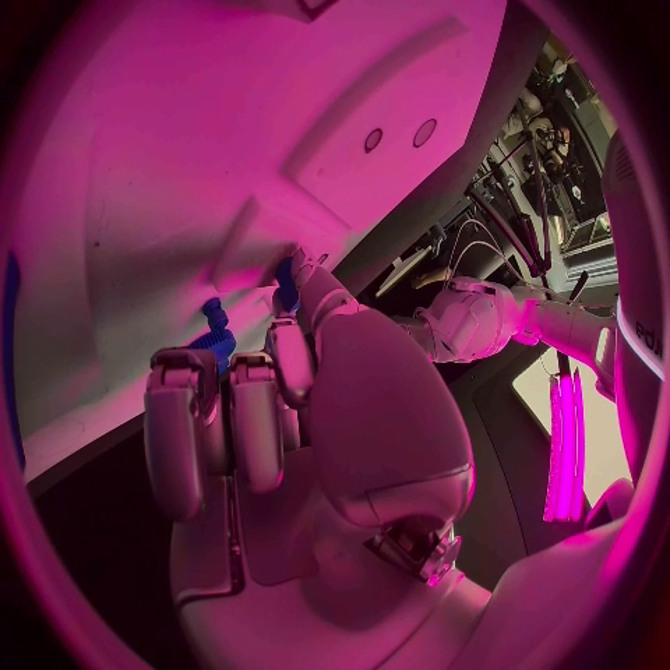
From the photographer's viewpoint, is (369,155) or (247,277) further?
(247,277)

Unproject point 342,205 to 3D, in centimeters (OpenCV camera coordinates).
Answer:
(0.9, -6.9, 11.4)

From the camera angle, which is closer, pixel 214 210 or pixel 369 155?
pixel 214 210

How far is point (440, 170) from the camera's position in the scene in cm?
18.6

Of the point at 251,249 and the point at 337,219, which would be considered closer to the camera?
the point at 251,249

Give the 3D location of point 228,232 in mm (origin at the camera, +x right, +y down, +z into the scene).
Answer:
(-50, -40, 79)

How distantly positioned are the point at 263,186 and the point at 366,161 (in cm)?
5.9

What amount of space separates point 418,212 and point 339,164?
0.271 metres

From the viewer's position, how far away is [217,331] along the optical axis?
0.367 ft

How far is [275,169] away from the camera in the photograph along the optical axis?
69mm

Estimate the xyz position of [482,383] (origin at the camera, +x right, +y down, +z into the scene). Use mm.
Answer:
(2205, 556, 2169)

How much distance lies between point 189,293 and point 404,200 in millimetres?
234

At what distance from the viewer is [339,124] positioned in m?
0.061

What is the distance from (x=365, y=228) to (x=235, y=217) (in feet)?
0.455

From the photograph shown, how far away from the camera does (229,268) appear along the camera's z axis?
91 mm

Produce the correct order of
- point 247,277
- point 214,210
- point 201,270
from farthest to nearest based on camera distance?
point 247,277 > point 201,270 > point 214,210

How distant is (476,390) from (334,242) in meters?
2.943

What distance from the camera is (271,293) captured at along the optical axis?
165 mm

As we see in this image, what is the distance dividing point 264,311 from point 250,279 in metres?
0.085

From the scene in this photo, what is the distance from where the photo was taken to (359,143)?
0.074m

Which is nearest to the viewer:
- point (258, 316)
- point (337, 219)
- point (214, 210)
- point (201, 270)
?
point (214, 210)

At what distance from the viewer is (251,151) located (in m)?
0.055

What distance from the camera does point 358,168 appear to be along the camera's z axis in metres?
0.090
